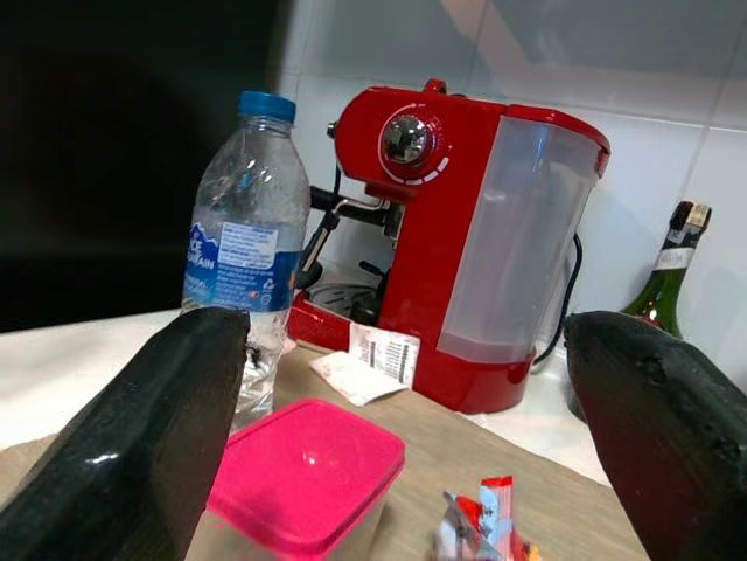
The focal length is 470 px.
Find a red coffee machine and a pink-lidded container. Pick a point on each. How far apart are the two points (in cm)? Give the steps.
Red coffee machine: pixel (467, 250), depth ≈ 41.7 cm
Pink-lidded container: pixel (306, 473), depth ≈ 18.8 cm
Gap across the image ≈ 15.0 cm
Depth gap = 41.7 - 18.8 = 22.9 cm
Total distance = √(gap across the image² + depth gap²) = √(15.0² + 22.9²) = 27.4 cm
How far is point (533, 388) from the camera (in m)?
0.531
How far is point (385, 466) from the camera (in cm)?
20.5
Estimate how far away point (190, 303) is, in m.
0.250
